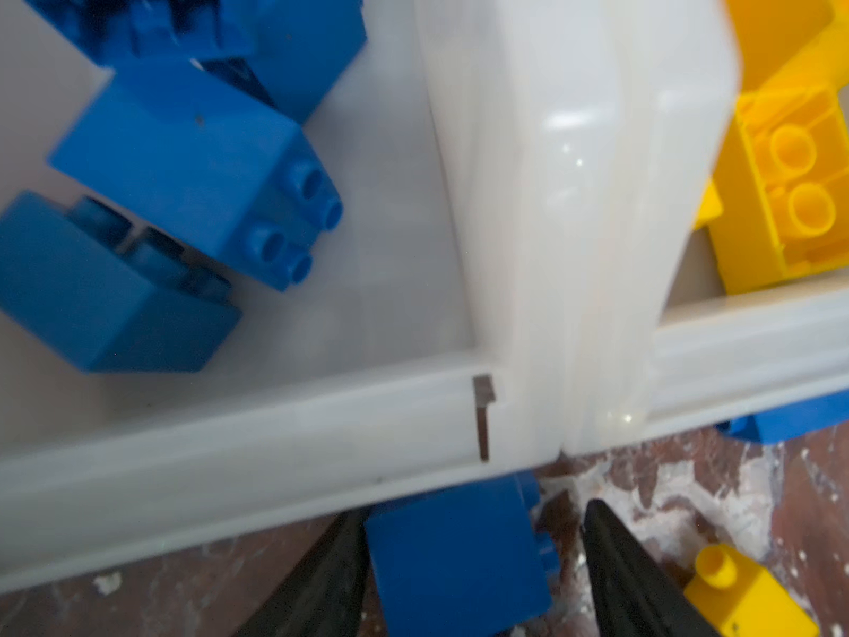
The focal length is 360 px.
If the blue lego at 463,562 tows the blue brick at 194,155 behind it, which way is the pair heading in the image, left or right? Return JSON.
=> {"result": "right"}
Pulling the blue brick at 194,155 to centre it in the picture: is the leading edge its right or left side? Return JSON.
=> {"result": "right"}
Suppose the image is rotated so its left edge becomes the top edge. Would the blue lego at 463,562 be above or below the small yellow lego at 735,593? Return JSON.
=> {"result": "above"}
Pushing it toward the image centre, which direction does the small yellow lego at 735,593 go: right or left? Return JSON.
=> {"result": "left"}
